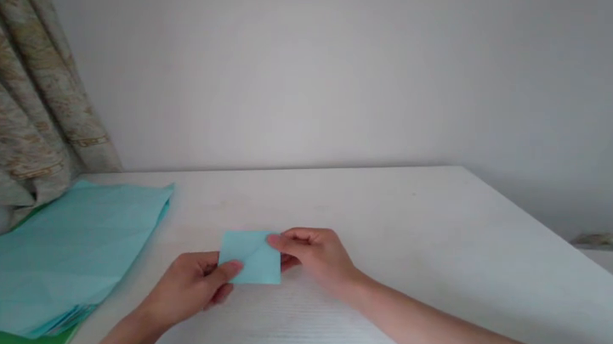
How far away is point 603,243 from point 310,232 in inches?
51.00

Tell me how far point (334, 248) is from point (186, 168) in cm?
48.8

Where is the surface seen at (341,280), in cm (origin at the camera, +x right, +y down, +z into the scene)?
(3.4, 15.4, 30.7)

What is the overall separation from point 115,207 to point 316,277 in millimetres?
375

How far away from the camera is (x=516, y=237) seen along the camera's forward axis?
48.5cm

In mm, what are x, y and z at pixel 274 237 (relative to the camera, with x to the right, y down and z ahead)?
(-43, 111, 346)

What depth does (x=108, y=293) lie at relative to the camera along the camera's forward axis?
0.31 meters

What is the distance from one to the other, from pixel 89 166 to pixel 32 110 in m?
0.27

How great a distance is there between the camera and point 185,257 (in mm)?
293

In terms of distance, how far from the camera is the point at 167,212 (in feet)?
1.48

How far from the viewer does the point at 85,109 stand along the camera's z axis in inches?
16.29

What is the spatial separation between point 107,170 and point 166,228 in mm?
297

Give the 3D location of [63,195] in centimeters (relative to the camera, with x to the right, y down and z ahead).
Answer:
(-46.7, 6.1, 44.4)

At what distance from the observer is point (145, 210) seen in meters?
0.43

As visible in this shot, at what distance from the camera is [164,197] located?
470 millimetres

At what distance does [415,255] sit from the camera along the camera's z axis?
1.413 feet

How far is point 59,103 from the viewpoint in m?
0.38
